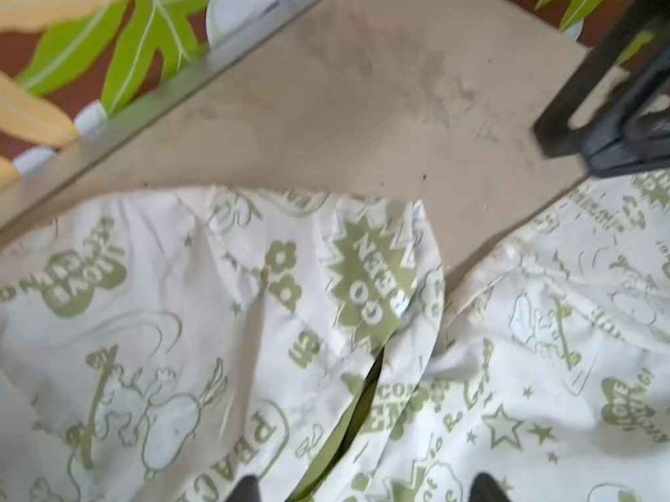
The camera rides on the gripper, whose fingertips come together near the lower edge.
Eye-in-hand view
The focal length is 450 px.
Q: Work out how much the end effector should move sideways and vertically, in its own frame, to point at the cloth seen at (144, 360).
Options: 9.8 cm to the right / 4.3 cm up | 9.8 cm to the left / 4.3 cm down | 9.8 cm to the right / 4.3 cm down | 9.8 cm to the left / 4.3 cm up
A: 9.8 cm to the left / 4.3 cm down
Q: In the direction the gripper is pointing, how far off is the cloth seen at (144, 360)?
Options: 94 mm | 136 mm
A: 94 mm
